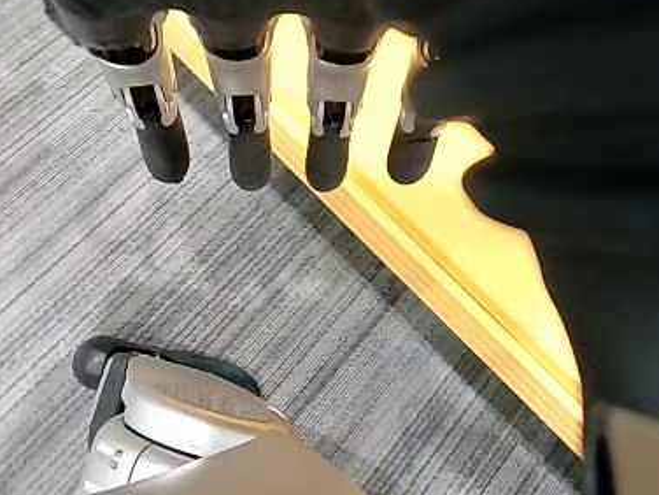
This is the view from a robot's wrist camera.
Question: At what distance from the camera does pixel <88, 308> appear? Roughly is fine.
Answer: 20 inches.

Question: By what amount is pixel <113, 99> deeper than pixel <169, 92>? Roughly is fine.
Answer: 16 inches.

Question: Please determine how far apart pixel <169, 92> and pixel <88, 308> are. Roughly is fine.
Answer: 17 inches.

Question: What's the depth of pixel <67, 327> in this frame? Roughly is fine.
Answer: 19 inches.

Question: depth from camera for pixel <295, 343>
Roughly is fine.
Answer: 21 inches.

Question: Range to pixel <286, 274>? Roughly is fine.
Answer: 22 inches.

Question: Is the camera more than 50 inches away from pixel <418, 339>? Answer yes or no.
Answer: No.

